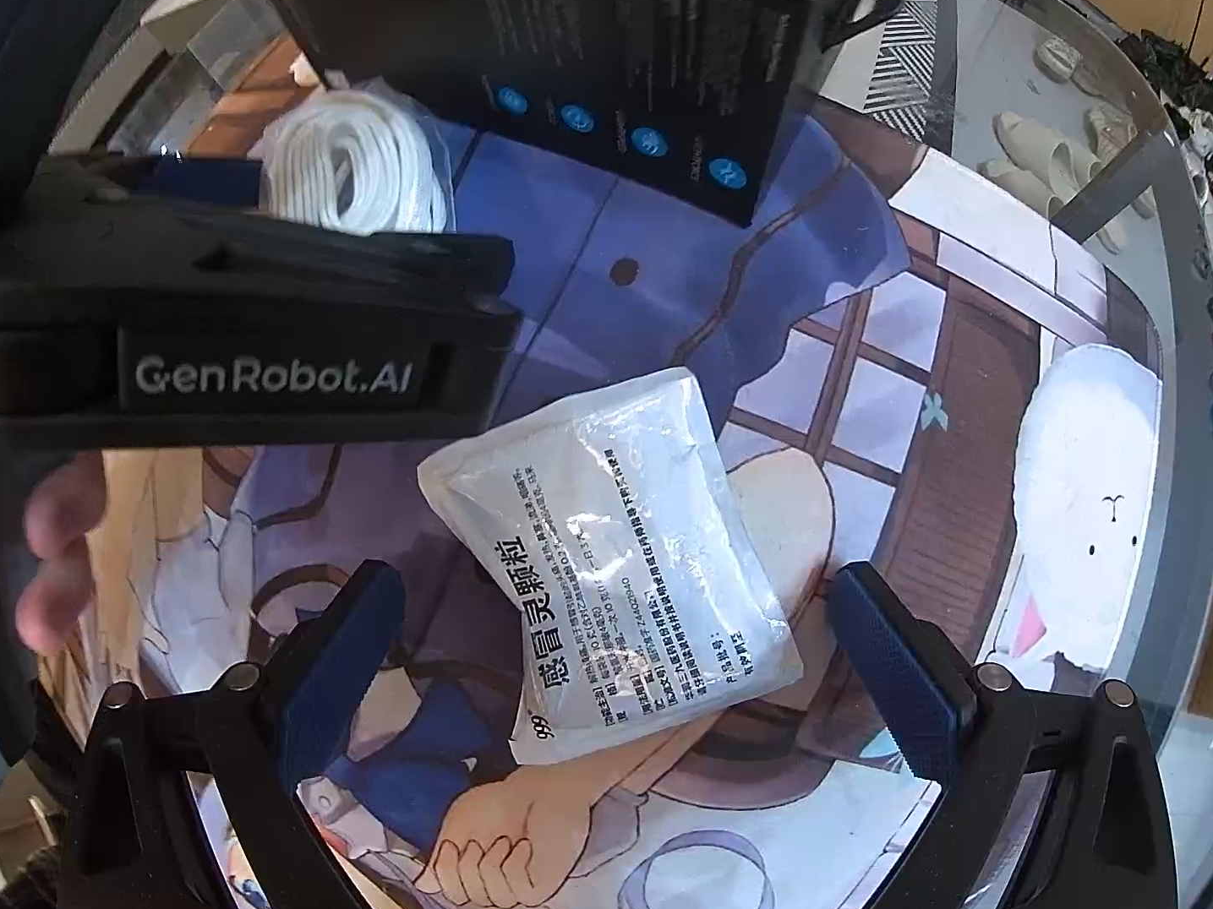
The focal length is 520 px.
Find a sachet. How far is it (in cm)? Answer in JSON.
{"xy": [616, 583], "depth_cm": 10.8}
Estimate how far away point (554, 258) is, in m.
0.13
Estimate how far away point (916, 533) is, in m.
0.11
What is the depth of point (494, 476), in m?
0.11
